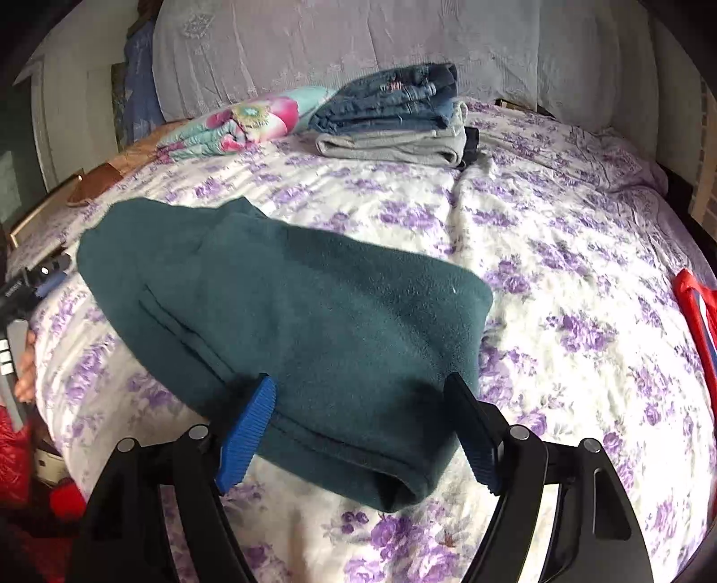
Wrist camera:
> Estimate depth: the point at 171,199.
About 33.3 cm.
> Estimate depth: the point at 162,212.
About 26.1 cm.
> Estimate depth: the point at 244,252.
About 18.8 cm.
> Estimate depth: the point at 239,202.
About 24.8 cm.
